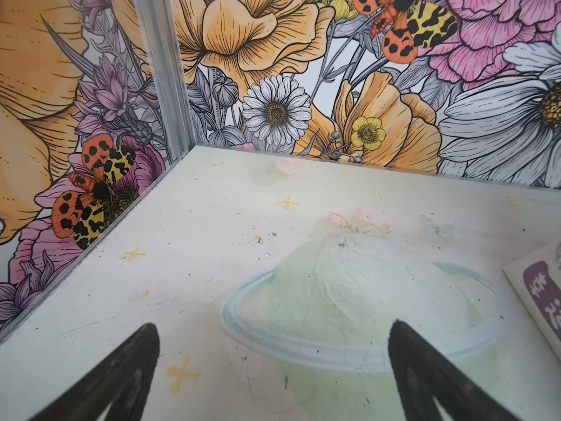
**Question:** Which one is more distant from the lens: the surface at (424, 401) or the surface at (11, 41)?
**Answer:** the surface at (11, 41)

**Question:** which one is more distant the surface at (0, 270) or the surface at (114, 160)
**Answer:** the surface at (114, 160)

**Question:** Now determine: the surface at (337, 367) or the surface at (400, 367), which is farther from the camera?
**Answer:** the surface at (337, 367)

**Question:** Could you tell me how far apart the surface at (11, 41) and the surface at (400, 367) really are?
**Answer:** 37.2 cm

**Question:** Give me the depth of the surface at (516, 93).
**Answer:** 34.7 cm

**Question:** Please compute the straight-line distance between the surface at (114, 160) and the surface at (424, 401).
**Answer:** 41.1 cm

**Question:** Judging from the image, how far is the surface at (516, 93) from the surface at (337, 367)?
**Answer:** 43.6 cm

